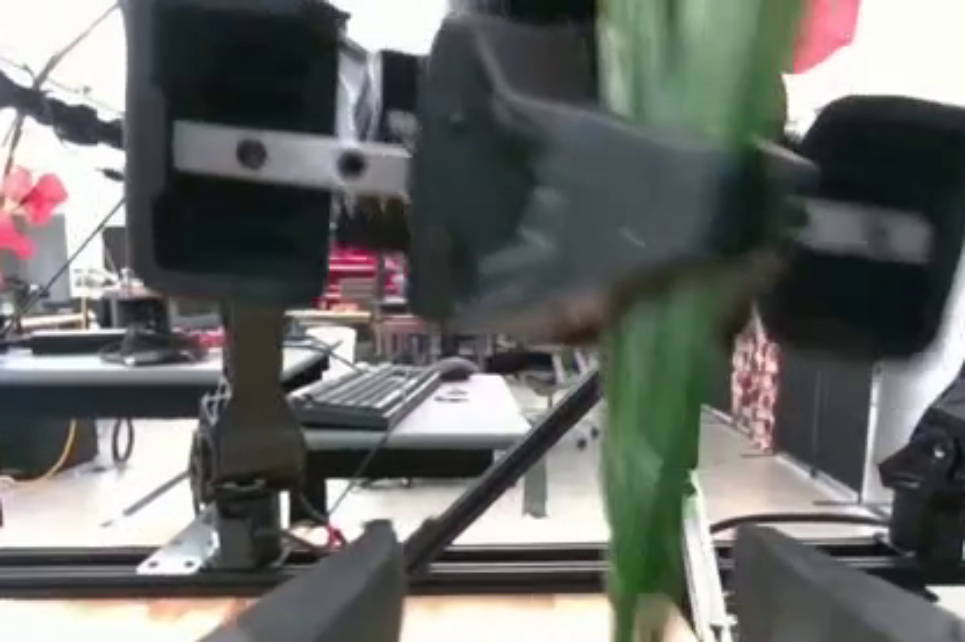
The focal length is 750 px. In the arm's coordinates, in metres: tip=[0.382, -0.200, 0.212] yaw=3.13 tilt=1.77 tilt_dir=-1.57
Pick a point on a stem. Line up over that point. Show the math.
Stem: pixel (648, 467)
Where the gripper would land: (572, 554)
Error right in the picture ~ 0.010 m
Error up in the picture ~ 0.000 m
Picture right, in the arm's axes = (cos(yaw), sin(yaw)) = (cos(3.13), sin(3.13)) = (-1.000, 0.012)
Picture up, in the arm's axes = (-sin(yaw), cos(yaw)) = (-0.012, -1.000)
Move = error right * picture right + error up * picture up = 0.010 * (-1.000, 0.012) + 0.000 * (-0.012, -1.000) = (-0.010, 0.000) m
Target = tip + move = (0.382, -0.200) + (-0.010, 0.000) = (0.372, -0.200) m
Distance to move = sqrt((-0.010)**2 + 0.000**2) = 0.010 m
Already lined up (within 0.02 m)? 0.010 < 0.02, so yes
